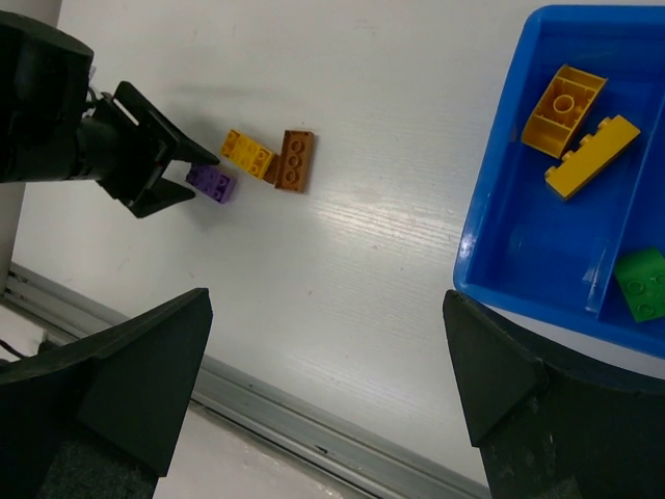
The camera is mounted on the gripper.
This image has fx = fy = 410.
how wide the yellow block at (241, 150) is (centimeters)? 3.0 cm.
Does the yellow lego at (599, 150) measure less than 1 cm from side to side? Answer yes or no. No.
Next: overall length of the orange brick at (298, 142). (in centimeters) 6.1 cm.
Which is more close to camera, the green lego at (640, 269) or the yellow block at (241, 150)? The green lego.
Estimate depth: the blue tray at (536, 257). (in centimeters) 33.0 cm.
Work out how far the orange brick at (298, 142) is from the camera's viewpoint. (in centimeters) 42.5 cm.
